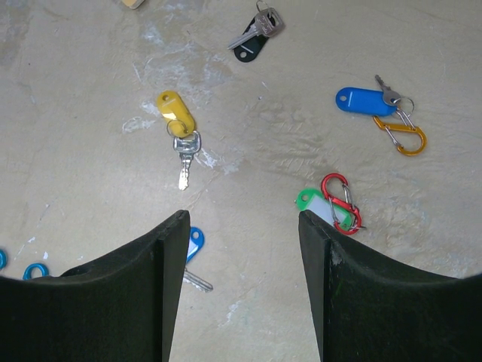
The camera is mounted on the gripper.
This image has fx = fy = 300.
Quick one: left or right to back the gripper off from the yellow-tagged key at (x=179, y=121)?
right
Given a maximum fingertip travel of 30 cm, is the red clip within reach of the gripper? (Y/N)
Y
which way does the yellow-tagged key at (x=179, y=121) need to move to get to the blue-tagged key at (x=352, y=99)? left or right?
right
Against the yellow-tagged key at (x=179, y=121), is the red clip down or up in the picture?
down
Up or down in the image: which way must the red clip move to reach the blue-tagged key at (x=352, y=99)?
up
